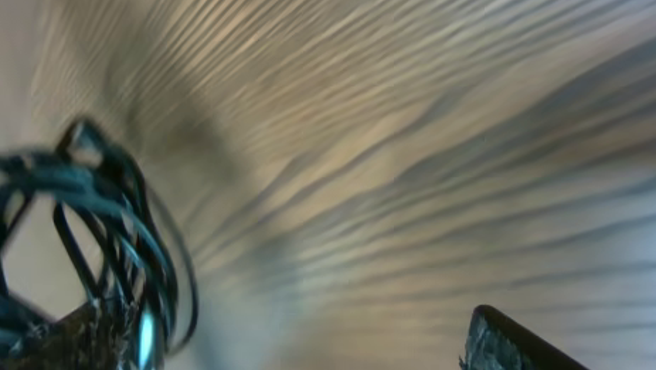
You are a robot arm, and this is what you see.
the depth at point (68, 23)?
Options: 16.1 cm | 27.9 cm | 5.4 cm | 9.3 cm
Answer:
27.9 cm
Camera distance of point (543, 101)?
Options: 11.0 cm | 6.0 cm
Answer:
11.0 cm
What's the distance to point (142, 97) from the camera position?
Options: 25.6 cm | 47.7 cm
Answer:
25.6 cm
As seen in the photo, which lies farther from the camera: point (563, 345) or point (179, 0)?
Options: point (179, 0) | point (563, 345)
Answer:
point (179, 0)
